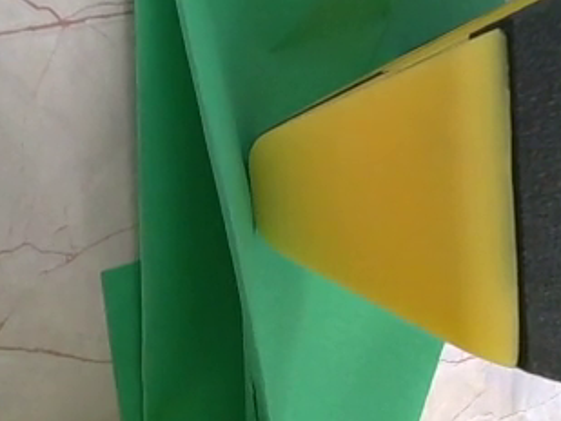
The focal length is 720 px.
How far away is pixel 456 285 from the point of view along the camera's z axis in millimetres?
76

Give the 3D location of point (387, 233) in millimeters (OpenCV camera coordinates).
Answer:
(12, 3, 81)

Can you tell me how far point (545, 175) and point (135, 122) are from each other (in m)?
0.052

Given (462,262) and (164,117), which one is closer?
(462,262)

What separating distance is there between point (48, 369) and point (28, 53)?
0.129ft

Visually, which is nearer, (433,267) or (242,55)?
(433,267)

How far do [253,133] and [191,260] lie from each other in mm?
21

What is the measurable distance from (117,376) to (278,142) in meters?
0.039

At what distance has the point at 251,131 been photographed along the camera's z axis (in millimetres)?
105

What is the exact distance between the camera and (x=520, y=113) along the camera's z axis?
70 millimetres

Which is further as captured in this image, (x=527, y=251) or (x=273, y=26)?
(x=273, y=26)

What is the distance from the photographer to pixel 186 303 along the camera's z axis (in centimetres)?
10.1

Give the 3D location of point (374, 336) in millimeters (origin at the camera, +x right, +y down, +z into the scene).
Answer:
(17, 23, 130)

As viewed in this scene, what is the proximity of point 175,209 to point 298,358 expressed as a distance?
0.036 m

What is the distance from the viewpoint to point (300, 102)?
114 mm

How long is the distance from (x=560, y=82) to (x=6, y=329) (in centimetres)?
6.8

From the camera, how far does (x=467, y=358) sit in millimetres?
156

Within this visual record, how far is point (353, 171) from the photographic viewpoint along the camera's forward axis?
0.273ft

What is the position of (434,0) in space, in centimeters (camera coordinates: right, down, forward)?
(2.9, -4.0, 13.5)

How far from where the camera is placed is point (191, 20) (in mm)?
95

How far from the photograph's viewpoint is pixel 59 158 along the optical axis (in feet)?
0.289
